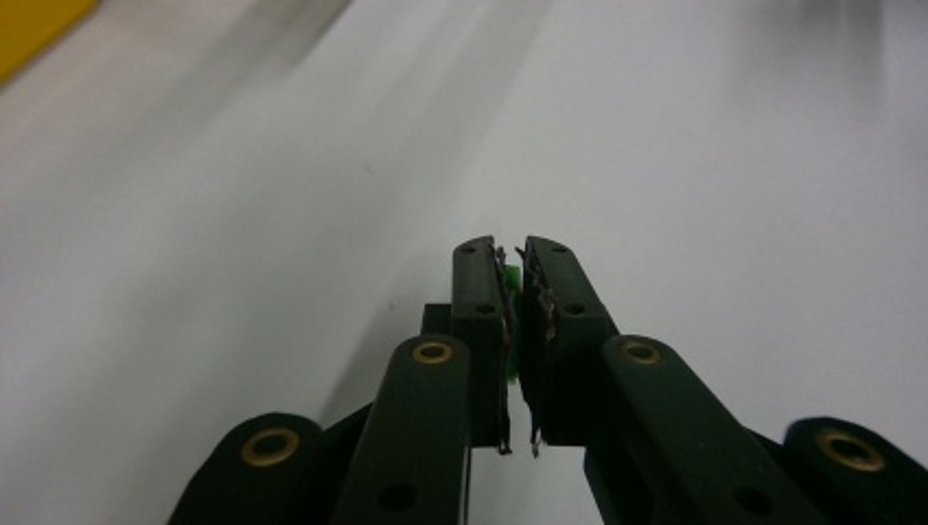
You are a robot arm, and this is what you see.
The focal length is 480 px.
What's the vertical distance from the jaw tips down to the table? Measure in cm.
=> The tool tip's height over the table is 1.9 cm.
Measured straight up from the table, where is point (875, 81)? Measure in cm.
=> Relative to the table, the height of point (875, 81) is 0.0 cm.
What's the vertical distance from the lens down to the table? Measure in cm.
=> The camera is 12.3 cm above the table.
